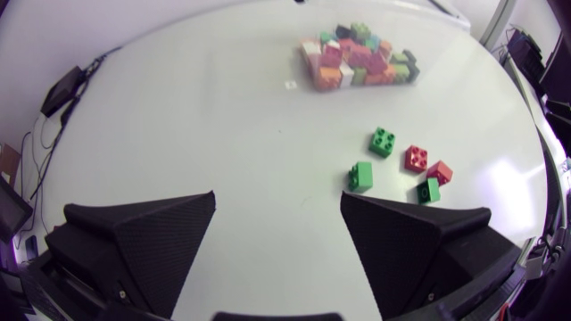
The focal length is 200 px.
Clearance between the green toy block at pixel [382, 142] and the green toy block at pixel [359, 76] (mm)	89
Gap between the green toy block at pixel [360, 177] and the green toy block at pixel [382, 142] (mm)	36
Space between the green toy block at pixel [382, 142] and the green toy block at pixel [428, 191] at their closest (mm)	66
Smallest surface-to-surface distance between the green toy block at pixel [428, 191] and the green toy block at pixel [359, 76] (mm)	182
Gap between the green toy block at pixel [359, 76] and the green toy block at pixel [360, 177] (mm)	143
